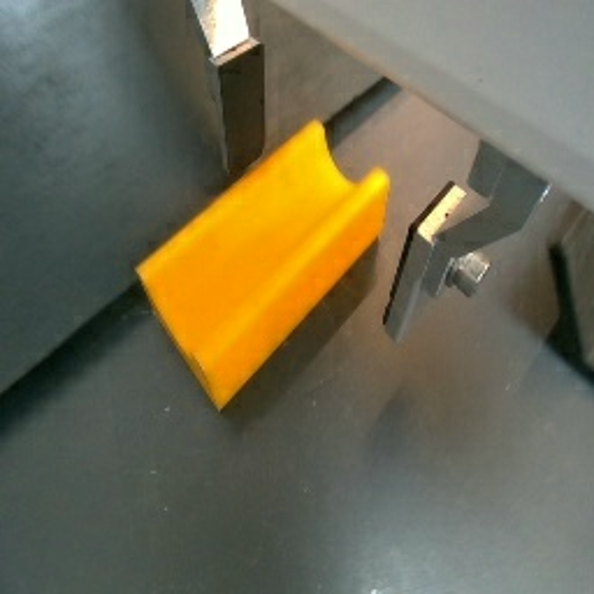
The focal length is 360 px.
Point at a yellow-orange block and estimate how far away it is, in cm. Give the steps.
Position in the image: (233, 284)
Edge pixels: (177, 340), (335, 167)
Apparent size = √((335 - 177)² + (340 - 167)²) = 234 px
Real size ≈ 9.7 cm
Depth = focal length · real size / apparent size = 360 · 9.7 / 234 = 14.9 cm
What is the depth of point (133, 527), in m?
0.125
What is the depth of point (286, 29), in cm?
19.5
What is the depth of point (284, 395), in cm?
14.5
